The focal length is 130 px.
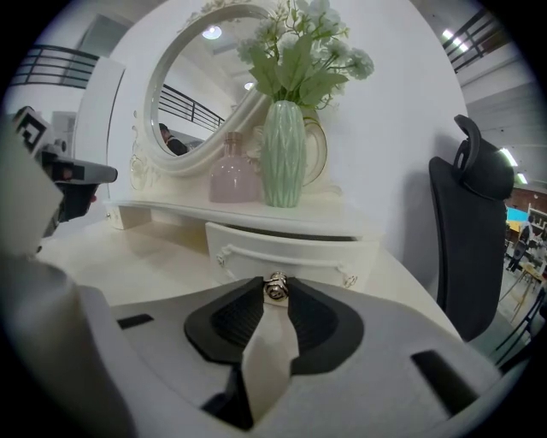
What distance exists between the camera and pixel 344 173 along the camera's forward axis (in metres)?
0.24

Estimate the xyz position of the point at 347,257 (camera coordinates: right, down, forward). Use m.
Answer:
(0.065, 0.038, 0.103)

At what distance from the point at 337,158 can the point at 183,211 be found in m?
0.28

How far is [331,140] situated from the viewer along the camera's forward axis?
0.736 ft

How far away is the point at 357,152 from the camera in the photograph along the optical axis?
8.70 inches

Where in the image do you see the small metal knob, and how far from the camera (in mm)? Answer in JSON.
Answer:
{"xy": [275, 287], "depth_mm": 101}

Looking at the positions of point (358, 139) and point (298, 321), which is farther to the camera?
point (358, 139)

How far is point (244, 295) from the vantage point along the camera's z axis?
8.1 cm

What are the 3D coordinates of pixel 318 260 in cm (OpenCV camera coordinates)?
(3.8, 3.9, 10.5)

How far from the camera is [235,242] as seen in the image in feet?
0.38

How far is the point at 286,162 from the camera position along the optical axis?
0.435ft

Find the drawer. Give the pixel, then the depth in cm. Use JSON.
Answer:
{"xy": [287, 250], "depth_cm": 10.6}

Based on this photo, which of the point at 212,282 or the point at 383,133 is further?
the point at 383,133

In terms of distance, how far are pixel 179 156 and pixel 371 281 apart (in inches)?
17.96

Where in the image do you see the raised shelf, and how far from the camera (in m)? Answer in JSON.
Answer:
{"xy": [184, 210], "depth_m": 0.143}

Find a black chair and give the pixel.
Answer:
(473, 230)

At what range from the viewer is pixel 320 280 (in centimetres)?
10.8

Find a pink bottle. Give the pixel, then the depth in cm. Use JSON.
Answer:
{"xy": [232, 177], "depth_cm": 16.9}

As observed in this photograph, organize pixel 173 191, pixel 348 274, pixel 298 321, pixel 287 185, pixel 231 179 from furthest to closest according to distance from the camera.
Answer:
pixel 173 191 > pixel 231 179 > pixel 287 185 > pixel 348 274 > pixel 298 321

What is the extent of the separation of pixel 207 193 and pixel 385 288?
0.37 metres

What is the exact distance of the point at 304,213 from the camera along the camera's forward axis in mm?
135

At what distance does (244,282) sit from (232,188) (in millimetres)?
121
